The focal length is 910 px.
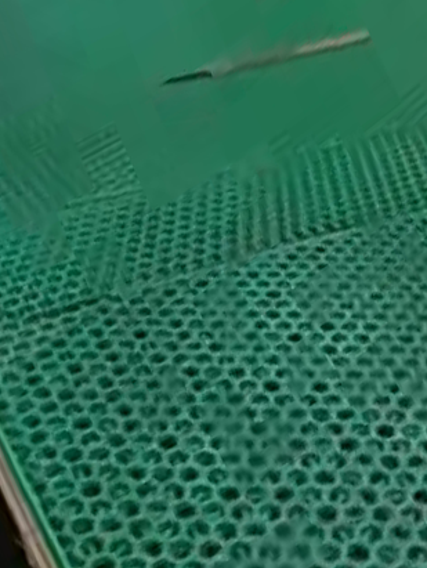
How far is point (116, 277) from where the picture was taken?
53.4cm

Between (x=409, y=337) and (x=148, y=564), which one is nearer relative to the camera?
(x=148, y=564)

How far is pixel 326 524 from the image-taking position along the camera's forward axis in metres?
0.377

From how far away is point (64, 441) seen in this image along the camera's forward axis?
16.59 inches

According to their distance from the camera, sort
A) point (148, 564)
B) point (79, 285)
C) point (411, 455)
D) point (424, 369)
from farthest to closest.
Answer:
point (79, 285), point (424, 369), point (411, 455), point (148, 564)

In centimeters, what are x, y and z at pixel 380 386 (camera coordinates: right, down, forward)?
(8.4, 5.1, 45.1)

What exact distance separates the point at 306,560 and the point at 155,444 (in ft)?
0.306

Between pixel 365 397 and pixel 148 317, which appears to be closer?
pixel 365 397

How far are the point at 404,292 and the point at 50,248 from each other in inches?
8.44

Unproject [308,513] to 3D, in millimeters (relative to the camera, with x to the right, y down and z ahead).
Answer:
(40, 97, 383)

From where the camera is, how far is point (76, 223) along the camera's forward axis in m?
0.581

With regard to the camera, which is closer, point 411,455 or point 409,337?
point 411,455

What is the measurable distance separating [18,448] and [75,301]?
0.386 ft

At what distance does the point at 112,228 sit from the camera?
0.579 meters

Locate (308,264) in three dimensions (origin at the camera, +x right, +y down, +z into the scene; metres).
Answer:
(0.058, -0.012, 0.546)

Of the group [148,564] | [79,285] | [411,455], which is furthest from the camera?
[79,285]

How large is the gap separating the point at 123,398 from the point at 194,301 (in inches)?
3.49

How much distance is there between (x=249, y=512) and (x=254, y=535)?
0.043 feet

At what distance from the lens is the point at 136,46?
139.6cm

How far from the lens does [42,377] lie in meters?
0.462

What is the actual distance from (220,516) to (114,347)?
130 mm

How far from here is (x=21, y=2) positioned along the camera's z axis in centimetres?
119.8

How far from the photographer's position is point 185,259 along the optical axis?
21.72 inches
